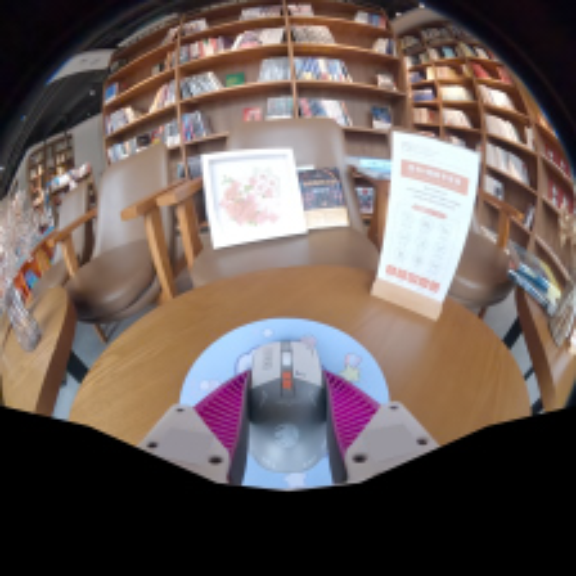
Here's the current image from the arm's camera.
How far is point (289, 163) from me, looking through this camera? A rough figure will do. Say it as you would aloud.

Twenty-four inches

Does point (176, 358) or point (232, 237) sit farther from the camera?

Point (232, 237)

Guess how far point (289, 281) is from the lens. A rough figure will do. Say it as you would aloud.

Thirteen inches

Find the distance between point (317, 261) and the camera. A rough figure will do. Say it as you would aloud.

Twenty-one inches

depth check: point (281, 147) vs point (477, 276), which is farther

Point (281, 147)

